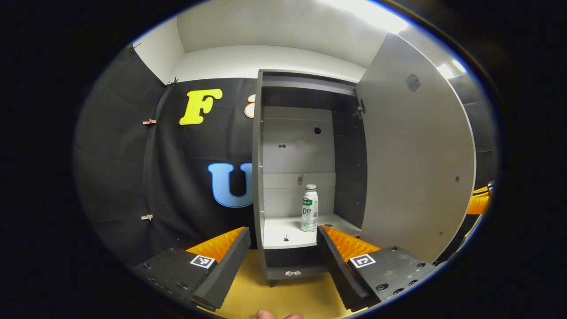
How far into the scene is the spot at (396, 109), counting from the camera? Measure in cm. 26.7 cm
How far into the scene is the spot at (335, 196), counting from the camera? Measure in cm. 67.6 cm
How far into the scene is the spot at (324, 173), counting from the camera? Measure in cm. 69.0 cm
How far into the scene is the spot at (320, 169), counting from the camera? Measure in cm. 68.9 cm
